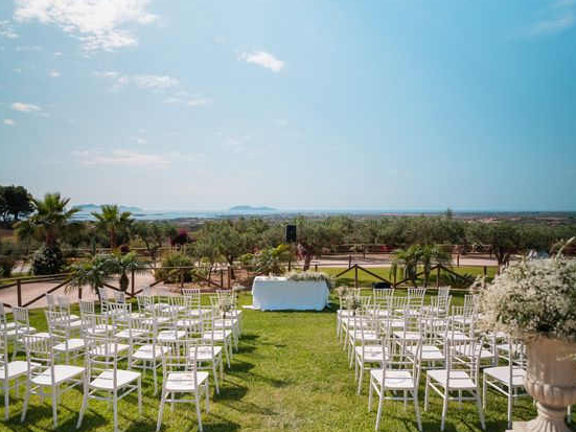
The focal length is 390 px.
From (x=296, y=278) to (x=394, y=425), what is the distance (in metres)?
7.00

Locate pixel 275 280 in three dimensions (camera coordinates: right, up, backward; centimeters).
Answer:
(-37, -191, -1132)

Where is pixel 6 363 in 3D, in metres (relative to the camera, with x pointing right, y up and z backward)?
(-3.38, -1.78, -4.56)

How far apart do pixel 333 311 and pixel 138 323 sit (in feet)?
18.5

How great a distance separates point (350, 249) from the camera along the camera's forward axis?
1067 inches

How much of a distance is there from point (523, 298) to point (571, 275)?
34 centimetres

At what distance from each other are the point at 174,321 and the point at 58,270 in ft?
45.1

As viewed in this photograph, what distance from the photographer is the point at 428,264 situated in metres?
13.8

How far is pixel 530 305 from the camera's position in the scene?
246 cm

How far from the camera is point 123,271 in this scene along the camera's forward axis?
1196 cm

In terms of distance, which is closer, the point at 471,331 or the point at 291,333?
the point at 471,331

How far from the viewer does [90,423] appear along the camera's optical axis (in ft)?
14.6

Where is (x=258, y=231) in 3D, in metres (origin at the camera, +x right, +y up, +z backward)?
(-1.93, -1.06, -25.40)

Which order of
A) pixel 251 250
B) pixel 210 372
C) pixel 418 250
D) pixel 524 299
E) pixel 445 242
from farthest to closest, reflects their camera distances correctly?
pixel 445 242, pixel 251 250, pixel 418 250, pixel 210 372, pixel 524 299

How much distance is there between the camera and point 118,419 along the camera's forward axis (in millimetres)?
4508

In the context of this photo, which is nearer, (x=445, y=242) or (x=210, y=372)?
(x=210, y=372)

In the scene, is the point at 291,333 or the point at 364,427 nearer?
the point at 364,427

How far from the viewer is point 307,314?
35.2ft

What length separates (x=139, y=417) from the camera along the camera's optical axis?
4556mm

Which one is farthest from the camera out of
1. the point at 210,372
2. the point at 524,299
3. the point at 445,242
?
the point at 445,242

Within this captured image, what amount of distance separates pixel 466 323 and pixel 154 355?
5.62 m

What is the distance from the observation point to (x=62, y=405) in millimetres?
4925

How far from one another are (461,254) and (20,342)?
25.4 m
